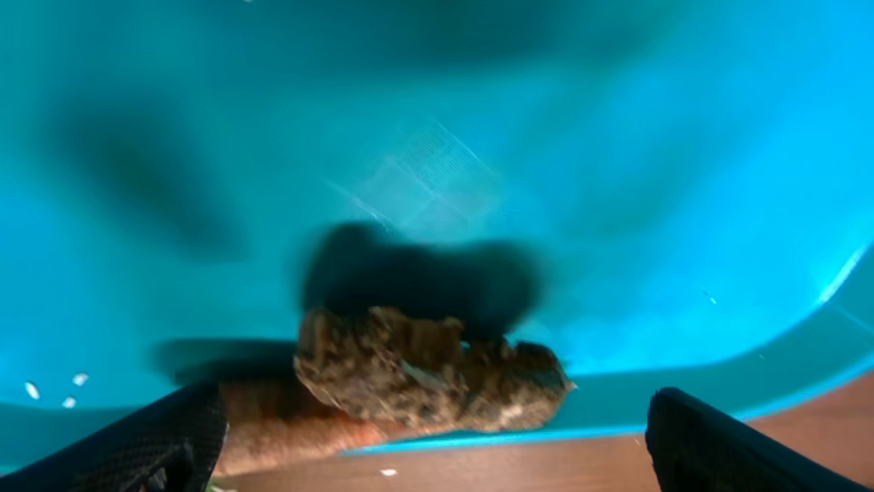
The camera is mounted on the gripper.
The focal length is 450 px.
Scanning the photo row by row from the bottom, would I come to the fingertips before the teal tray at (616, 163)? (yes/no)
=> yes
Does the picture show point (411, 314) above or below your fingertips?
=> above
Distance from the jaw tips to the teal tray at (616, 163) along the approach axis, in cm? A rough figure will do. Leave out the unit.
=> 3
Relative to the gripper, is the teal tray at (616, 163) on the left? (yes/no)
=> no
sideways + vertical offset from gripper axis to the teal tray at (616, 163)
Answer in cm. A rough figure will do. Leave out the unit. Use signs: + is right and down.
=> 4, -4
